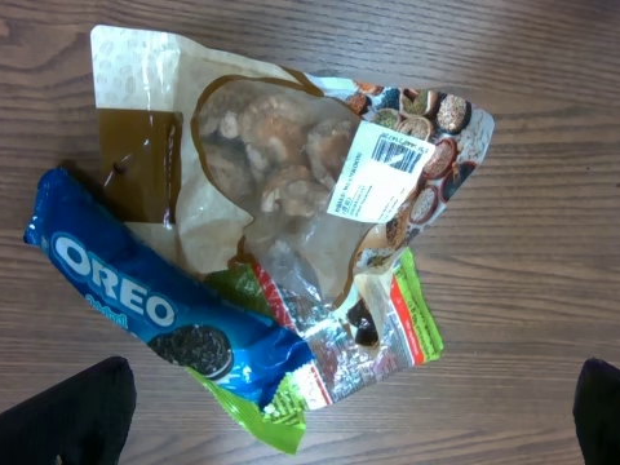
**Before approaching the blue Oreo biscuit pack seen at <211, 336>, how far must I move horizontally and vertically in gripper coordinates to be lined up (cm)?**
Left 7.5 centimetres and down 7.8 centimetres.

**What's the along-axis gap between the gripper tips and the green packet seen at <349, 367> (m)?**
0.150 metres.

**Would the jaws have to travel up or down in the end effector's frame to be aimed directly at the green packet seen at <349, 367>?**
Down.

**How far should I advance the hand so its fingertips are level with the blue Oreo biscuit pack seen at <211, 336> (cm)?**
11.0 centimetres.

